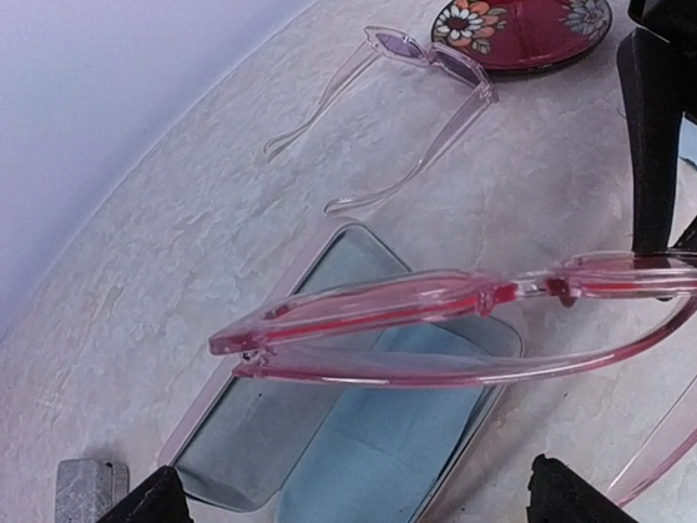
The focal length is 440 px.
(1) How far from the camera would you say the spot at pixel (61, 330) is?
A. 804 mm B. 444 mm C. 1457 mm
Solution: B. 444 mm
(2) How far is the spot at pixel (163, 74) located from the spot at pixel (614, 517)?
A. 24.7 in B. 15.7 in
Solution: A. 24.7 in
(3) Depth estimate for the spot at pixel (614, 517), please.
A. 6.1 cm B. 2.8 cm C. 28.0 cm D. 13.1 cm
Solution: A. 6.1 cm
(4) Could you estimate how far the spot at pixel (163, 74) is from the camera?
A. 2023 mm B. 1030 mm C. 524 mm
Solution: C. 524 mm
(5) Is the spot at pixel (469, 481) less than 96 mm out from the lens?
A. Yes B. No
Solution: B. No
